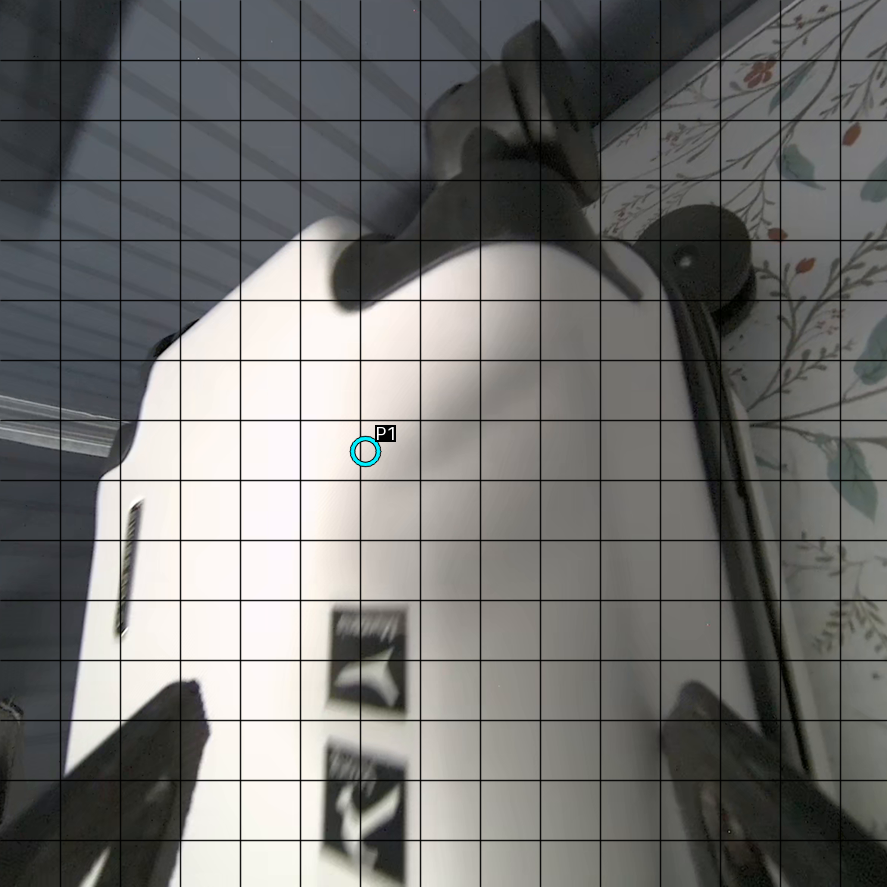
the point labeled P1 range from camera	14 centimetres
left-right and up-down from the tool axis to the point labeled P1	Left 2 centimetres / up 2 centimetres
